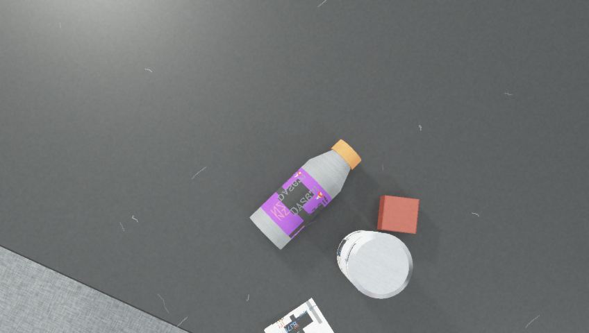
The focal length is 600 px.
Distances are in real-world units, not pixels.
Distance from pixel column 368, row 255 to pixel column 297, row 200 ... 11.6 cm
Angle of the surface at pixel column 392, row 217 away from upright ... 90 degrees
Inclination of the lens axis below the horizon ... 85 degrees
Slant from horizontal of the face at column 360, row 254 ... 1 degree
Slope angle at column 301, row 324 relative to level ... 8 degrees
